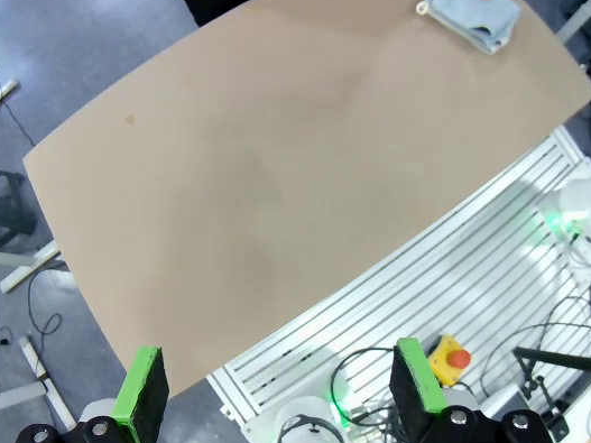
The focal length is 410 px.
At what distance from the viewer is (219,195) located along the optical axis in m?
0.723

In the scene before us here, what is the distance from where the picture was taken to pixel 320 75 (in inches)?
29.91

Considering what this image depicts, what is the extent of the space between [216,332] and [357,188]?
0.353m

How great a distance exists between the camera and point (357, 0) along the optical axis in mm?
792

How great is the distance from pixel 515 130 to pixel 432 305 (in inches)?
15.93

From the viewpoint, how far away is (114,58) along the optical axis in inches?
69.26

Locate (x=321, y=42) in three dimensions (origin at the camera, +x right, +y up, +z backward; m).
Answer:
(0.054, 0.364, -0.773)

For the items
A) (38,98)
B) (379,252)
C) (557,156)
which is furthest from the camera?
(38,98)

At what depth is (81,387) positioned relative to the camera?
1.506 m

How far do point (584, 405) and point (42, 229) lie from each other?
2.106 m

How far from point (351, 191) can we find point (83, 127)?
0.558 m

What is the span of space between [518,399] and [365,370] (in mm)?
348

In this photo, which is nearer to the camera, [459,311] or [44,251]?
[459,311]

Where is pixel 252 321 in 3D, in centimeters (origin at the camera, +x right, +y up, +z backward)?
(-7.3, -17.1, -68.4)

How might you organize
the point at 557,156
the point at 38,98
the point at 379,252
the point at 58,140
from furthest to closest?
1. the point at 38,98
2. the point at 557,156
3. the point at 58,140
4. the point at 379,252

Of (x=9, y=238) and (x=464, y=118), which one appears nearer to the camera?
(x=464, y=118)

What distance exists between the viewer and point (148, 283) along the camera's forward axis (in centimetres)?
69.8

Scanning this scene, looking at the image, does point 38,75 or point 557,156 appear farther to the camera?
point 38,75

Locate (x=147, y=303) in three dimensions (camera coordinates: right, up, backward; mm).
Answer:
(-266, -146, -691)

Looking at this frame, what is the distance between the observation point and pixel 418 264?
2.729 feet

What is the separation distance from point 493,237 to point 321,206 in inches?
16.58

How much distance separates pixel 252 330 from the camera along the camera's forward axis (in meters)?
0.681

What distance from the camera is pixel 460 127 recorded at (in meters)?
0.739
